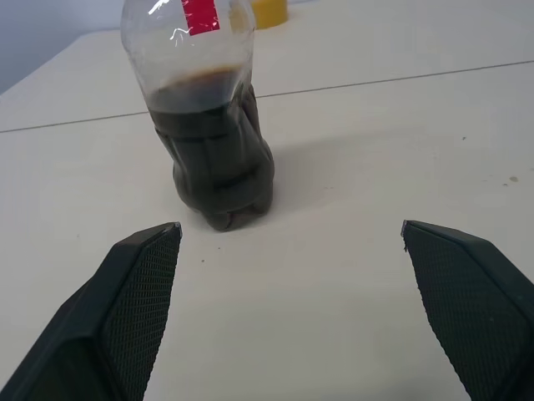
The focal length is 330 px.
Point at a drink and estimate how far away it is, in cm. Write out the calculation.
Pixel: (223, 171)
Endpoints: (173, 165), (260, 135)
Size in the image = sqrt((260 - 173)^2 + (165 - 135)^2) = 92 px
True size ≈ 4.6 cm
Distance = focal length * true size / size in the image = 330 * 4.6 / 92 = 16.5 cm
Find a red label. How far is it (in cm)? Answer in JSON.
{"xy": [201, 12], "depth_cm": 12.4}
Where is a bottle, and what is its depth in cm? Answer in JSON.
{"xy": [209, 150], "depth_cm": 15.2}
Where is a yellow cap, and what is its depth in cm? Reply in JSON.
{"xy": [269, 12], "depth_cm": 47.4}
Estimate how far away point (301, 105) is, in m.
0.276
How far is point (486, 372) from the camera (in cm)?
6.6
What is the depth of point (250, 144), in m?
0.163
